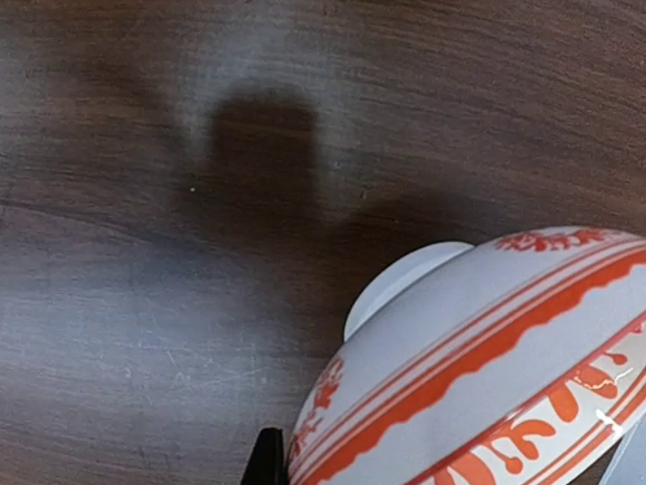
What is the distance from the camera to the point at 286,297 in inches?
6.09

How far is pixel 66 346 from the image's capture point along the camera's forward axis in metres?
0.148

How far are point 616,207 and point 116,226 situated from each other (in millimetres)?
205

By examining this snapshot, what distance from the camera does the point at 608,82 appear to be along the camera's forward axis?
15.3 centimetres

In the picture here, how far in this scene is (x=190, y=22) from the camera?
127 millimetres

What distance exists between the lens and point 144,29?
12.5 centimetres

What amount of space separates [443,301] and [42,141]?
138 mm

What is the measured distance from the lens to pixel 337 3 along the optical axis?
132mm

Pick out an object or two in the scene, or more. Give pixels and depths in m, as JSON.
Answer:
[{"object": "red-patterned bowl", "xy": [502, 384], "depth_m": 0.056}]

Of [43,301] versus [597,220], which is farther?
[597,220]

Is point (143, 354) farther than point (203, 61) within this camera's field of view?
Yes

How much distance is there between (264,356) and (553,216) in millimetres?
126

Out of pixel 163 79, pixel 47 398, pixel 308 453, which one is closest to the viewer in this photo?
pixel 308 453

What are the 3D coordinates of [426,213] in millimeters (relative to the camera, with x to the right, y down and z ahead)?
(37, -10, 154)

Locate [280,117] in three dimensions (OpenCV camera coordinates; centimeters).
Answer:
(-1.4, -4.1, 13.9)

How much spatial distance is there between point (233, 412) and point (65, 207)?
0.329 ft

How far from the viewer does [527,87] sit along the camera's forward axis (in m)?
0.148

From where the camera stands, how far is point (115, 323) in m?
0.148
